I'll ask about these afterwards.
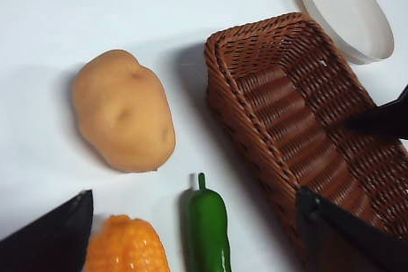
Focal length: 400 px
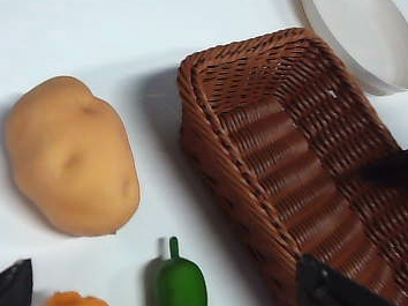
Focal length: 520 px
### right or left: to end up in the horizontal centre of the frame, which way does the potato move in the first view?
Right

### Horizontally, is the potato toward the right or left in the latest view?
Left

